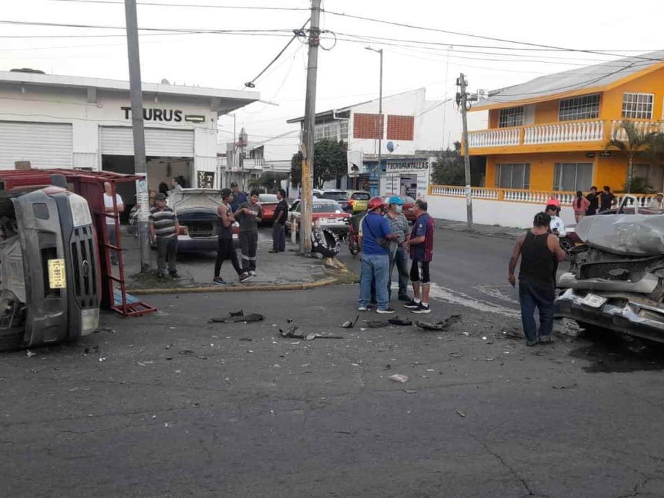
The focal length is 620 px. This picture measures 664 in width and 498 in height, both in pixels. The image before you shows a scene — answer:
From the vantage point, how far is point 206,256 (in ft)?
51.8

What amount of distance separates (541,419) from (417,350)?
2.31 meters

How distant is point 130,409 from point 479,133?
100.0ft

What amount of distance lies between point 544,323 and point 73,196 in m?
5.72

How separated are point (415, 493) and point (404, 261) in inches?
259

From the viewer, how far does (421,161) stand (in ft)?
125

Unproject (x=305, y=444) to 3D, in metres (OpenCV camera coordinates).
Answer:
(-0.20, 1.45, 4.59)

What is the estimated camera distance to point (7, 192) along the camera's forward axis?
656 cm

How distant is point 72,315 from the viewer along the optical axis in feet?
21.8

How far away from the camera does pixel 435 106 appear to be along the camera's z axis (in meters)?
55.8

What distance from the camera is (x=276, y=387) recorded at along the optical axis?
5.89 metres

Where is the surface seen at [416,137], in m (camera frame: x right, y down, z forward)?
(7.52, -9.93, 55.28)

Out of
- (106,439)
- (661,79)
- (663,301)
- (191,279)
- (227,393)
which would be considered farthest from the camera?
(661,79)

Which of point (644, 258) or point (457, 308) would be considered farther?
point (457, 308)

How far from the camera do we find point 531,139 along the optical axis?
2912 centimetres

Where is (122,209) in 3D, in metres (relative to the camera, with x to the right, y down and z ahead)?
(-4.82, -0.90, 14.23)

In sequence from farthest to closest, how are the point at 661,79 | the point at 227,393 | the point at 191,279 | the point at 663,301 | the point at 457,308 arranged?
the point at 661,79 → the point at 191,279 → the point at 457,308 → the point at 663,301 → the point at 227,393

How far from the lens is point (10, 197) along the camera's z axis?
21.0 ft

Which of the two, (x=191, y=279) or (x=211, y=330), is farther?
(x=191, y=279)

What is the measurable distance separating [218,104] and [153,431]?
1906 centimetres

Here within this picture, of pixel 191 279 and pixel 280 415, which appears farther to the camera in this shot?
pixel 191 279

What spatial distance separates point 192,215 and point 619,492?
41.1ft

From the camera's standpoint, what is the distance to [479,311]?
32.4 feet
